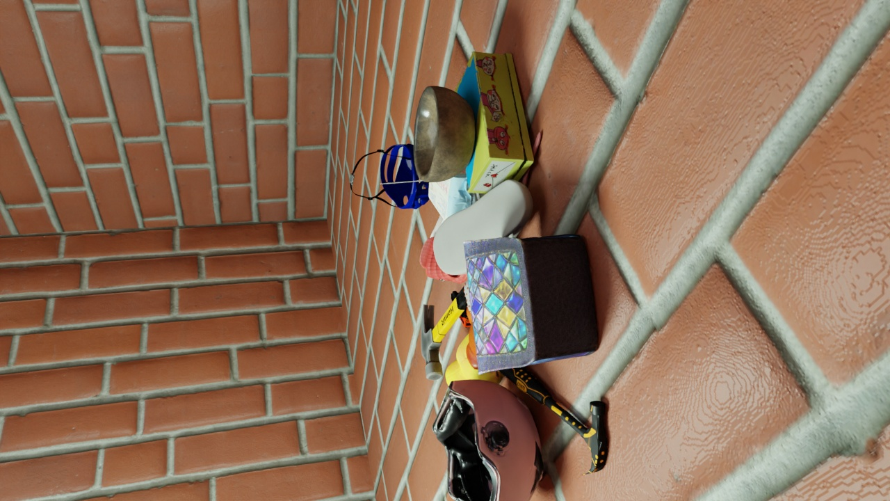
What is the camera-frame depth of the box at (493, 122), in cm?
109.6
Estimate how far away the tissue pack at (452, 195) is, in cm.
128.4
